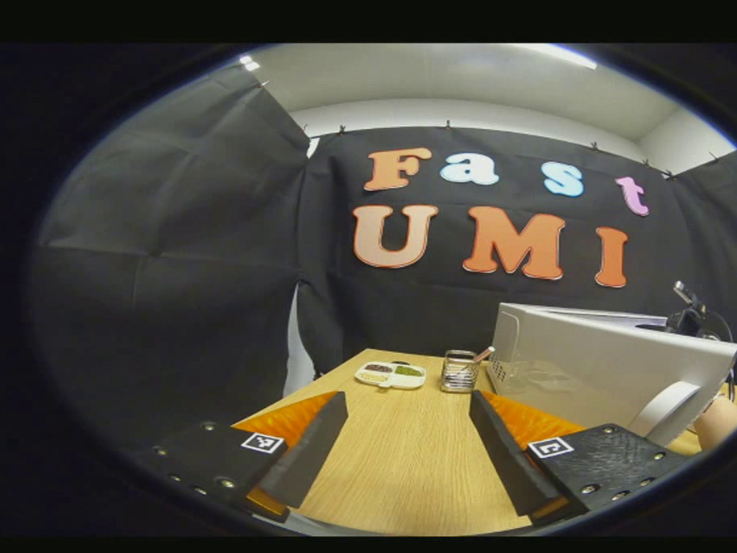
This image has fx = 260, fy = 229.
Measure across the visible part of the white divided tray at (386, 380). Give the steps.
True size ≈ 17.0 cm
Edges: (357, 371), (425, 379)
Size in pixels = √((425 - 357)² + (379 - 371)²) = 68 px
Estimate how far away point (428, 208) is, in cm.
93.2
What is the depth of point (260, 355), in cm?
87.6
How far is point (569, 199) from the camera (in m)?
0.84
